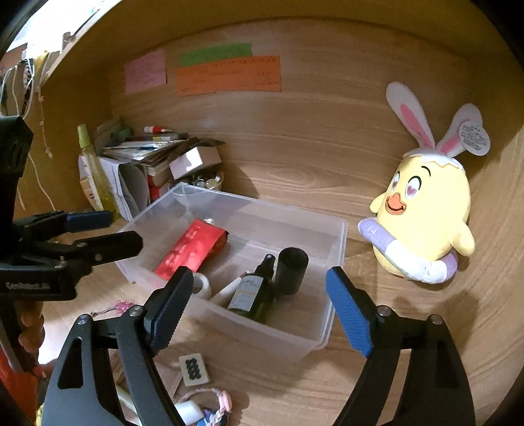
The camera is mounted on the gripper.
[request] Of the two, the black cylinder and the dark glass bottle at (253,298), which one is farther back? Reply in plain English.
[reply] The dark glass bottle is the farther one.
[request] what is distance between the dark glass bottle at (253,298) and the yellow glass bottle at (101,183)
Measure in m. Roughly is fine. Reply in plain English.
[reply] Looks like 0.37 m.
